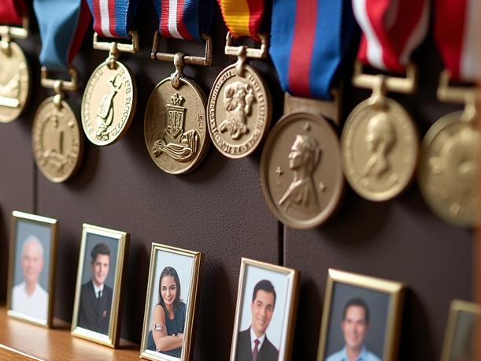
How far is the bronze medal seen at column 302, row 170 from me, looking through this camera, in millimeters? 733 millimeters.
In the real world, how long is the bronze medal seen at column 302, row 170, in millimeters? 53 millimeters.
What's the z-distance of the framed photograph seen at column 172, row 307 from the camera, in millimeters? 775 millimeters.
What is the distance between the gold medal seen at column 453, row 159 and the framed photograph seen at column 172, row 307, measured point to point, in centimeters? 17.2 centimeters.
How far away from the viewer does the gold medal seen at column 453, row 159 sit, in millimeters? 677 millimeters.
